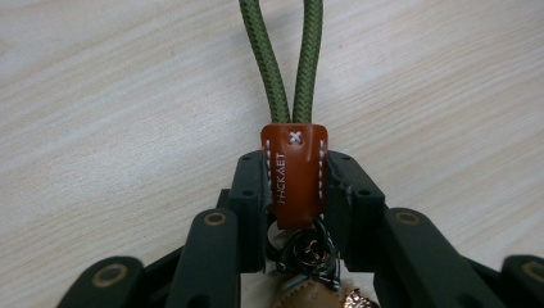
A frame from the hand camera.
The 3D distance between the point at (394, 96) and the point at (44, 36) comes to 16 centimeters.
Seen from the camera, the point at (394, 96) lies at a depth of 13 centimeters.
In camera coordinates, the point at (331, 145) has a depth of 12 centimeters.
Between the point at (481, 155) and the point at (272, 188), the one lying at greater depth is the point at (481, 155).
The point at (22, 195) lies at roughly 11 centimeters from the camera.
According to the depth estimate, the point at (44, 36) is 12 centimeters from the camera.
